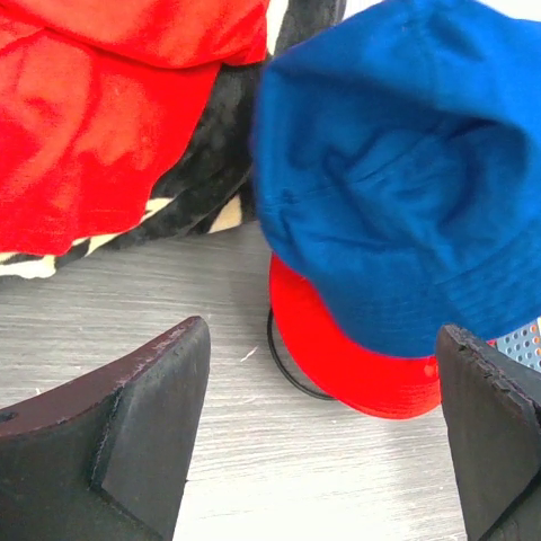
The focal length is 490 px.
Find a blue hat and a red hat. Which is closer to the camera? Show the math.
Blue hat: pixel (445, 138), depth ≈ 25.2 cm
Red hat: pixel (389, 386), depth ≈ 42.8 cm
Depths: 25.2 < 42.8
Closer: blue hat
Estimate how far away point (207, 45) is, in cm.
28.5
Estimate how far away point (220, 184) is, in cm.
39.7
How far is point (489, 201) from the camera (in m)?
0.247
